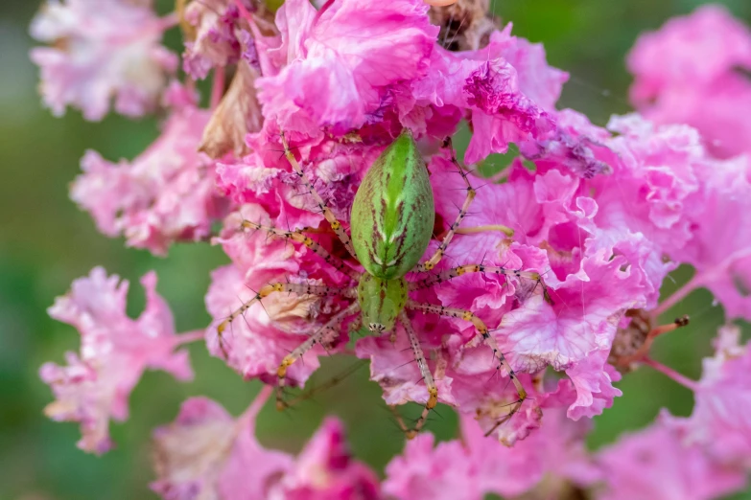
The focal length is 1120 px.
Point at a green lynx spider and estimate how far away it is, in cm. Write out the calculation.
Location: (387, 261)
Opposite edges: (370, 167), (419, 428)
Apparent size = sqrt((419 - 370)^2 + (428 - 167)^2) = 266 px
Real size ≈ 2.3 cm
Distance from the camera = focal length * real size / apparent size = 1120 * 2.3 / 266 = 9.7 cm
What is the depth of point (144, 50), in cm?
12.9
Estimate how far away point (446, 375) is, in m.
0.100
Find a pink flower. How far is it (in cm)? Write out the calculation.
Location: (108, 353)
Opposite edges: (78, 443), (149, 273)
Apparent size = sqrt((149 - 78)^2 + (443 - 273)^2) = 184 px
Real size ≈ 1.9 cm
Distance from the camera = focal length * real size / apparent size = 1120 * 1.9 / 184 = 11.6 cm
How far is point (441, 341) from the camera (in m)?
0.102
